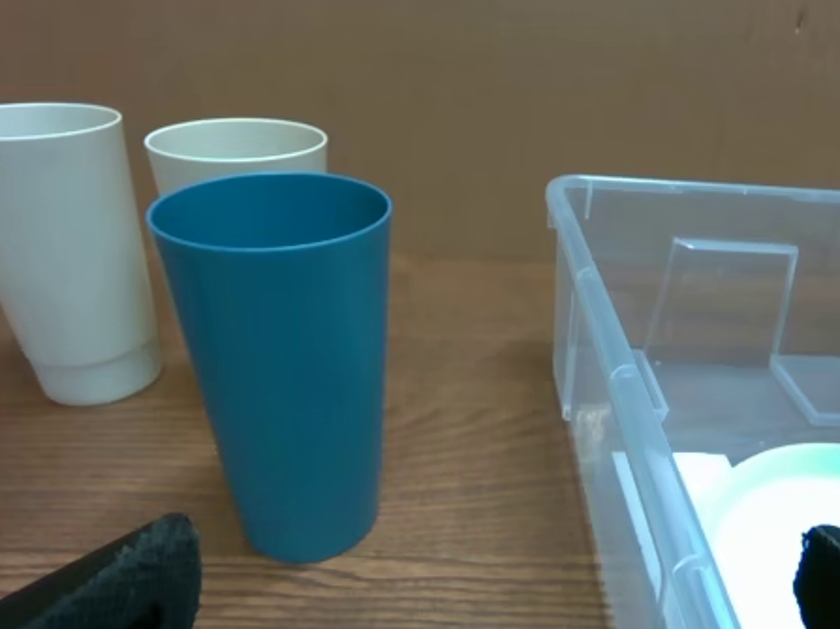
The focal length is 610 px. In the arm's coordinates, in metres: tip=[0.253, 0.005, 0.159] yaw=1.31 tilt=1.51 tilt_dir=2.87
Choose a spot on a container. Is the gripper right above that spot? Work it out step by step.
Container: at (784, 316)
Where the gripper would land: below the picture
Offset right in the picture ≈ 0.222 m
Offset up in the picture ≈ 0.338 m
Picture right, in the arm's axes = (cos(yaw), sin(yaw)) = (cos(1.31), sin(1.31)) = (0.258, 0.966)
Picture up, in the arm's axes = (-sin(yaw), cos(yaw)) = (-0.966, 0.258)
Move = offset right × picture right + offset up × picture up = 0.222 × (0.258, 0.966) + 0.338 × (-0.966, 0.258) = (-0.269, 0.302) m
New position = tip + move = (0.253, 0.005) + (-0.269, 0.302) = (-0.016, 0.307) m
Length of the move = √((-0.269)² + 0.302²) = 0.404 m
Lined up (within 0.02 m)? 0.404 ≥ 0.02, so no
